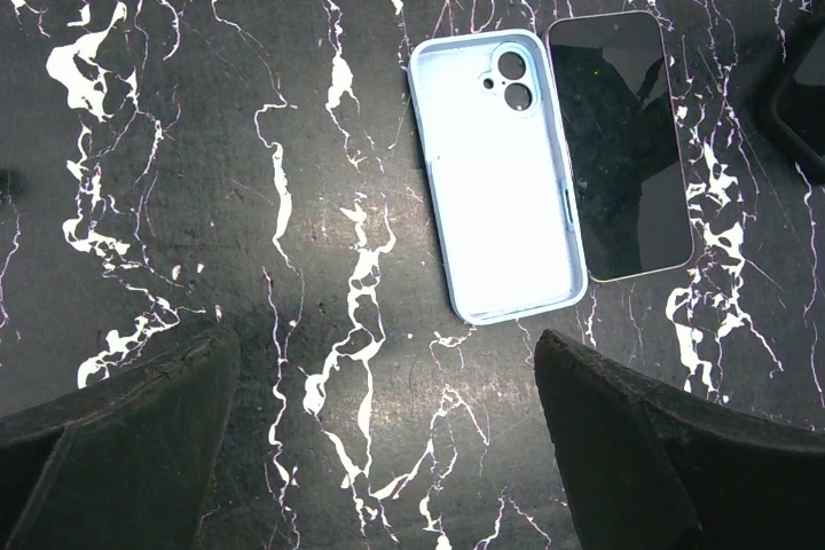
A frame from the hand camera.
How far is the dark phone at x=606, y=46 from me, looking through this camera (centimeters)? 28.0 cm
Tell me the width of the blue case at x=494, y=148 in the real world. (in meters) 0.078 m
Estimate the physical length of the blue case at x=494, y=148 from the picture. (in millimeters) 154 mm
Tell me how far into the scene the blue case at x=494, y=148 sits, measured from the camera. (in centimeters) 26.7 cm
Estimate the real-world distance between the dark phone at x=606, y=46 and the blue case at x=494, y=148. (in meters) 0.092 m
